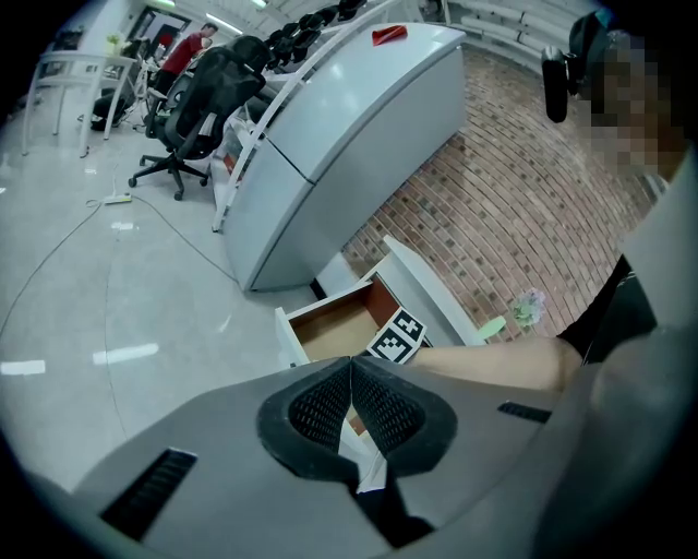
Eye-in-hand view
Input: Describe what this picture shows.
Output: A wide-angle view from a gripper shows an open drawer with a black-and-white marker by it, a curved pale counter, a brick-patterned surface, and an office area with a black chair and a person in red.
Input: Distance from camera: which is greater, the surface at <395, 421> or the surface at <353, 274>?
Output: I think the surface at <353, 274>.
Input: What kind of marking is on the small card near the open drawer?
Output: It has a black-and-white pattern of square blocks, like a printed tracking marker.
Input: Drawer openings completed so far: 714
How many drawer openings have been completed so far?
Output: 714 drawer openings
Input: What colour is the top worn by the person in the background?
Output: The person in the background is wearing a red top.
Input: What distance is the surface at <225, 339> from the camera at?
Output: 66.1 cm or so.
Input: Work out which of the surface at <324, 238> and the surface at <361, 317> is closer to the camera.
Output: The surface at <361, 317> sits closer.
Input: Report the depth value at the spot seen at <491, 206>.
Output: I'd say 70.7 cm.
